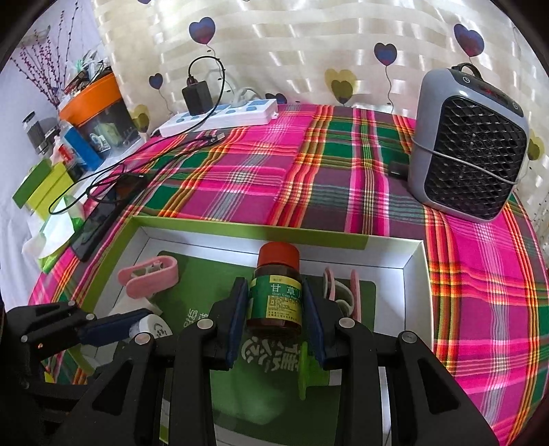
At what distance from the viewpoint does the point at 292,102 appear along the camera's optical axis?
14.61 inches

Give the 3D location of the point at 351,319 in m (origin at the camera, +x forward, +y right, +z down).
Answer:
(0.078, 0.033, 0.037)

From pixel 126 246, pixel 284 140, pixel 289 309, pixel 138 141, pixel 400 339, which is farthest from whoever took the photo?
pixel 138 141

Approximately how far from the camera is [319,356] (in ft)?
0.227

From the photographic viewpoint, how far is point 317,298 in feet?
0.313

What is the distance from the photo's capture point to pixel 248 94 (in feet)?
1.174

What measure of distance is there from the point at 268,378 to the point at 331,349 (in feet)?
0.204

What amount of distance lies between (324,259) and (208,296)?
0.286ft

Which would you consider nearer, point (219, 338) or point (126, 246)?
point (219, 338)

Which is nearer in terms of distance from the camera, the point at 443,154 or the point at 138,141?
the point at 443,154

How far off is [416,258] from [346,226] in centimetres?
6.7

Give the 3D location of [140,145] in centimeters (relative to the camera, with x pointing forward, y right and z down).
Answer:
(41.5, -32.7, -20.8)

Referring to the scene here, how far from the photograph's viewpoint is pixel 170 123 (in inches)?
14.64

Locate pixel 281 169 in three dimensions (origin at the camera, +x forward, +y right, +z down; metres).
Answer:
(0.225, 0.009, -0.066)

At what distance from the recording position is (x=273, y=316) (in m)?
0.099

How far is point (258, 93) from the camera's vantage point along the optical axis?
0.374 metres

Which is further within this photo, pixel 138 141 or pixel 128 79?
pixel 138 141

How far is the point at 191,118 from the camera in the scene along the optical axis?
1.167 ft

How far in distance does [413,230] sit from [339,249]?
0.264 ft

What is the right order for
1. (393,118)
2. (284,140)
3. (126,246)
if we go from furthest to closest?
(393,118) > (284,140) > (126,246)

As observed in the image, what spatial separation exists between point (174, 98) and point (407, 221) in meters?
0.570

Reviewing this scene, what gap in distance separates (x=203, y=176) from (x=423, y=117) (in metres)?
0.238

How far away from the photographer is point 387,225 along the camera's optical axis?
16.1 cm
